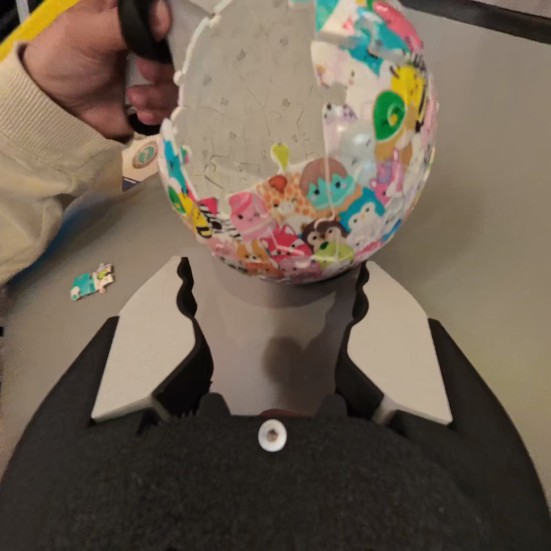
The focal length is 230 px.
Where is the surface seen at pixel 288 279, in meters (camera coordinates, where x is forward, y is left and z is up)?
(0.107, -0.006, -0.002)

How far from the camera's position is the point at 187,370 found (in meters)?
0.066

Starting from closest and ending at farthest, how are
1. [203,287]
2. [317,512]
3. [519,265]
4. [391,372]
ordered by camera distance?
1. [317,512]
2. [391,372]
3. [519,265]
4. [203,287]

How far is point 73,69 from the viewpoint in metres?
0.172

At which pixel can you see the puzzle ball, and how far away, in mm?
(301, 143), 67 mm

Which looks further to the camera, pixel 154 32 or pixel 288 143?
pixel 154 32

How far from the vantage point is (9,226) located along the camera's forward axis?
0.228m

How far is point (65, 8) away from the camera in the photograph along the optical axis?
369 mm

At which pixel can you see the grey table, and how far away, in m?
(477, 178), 0.157 m

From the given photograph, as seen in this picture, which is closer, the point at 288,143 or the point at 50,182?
the point at 288,143

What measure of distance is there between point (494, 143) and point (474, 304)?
0.118m

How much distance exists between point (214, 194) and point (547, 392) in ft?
0.585

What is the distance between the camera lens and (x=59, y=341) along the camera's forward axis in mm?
243

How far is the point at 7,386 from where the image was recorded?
246 millimetres

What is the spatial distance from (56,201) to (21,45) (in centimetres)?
13.0

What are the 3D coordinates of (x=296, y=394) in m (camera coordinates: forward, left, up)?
(0.151, -0.013, -0.077)

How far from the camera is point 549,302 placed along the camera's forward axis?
12.3cm

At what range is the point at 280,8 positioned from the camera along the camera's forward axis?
2.69 inches

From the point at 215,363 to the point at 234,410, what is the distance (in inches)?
1.40
